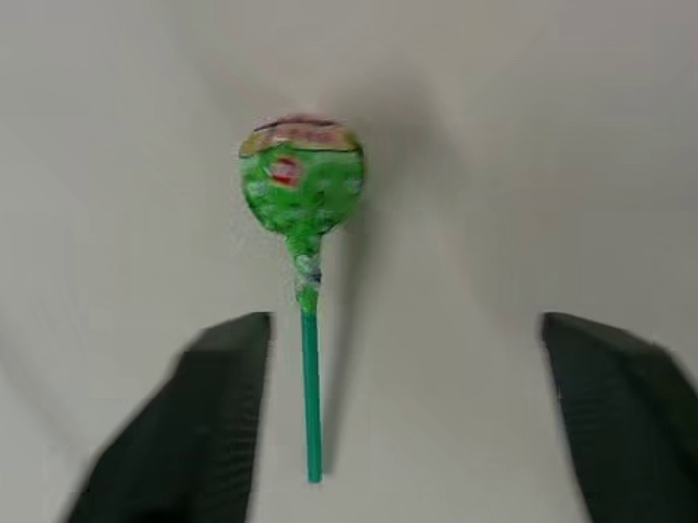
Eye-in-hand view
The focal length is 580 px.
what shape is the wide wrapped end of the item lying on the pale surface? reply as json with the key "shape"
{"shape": "round"}

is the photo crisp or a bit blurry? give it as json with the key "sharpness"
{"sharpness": "a bit blurry"}

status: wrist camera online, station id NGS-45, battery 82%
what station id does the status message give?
the station id is NGS-45.

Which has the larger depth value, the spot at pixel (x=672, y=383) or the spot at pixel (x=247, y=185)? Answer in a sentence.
The spot at pixel (x=247, y=185) is the more distant one.

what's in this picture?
a wrapped green lollipop with a green stick lies on a plain pale surface, with two dark gripper fingers at the bottom of the view.

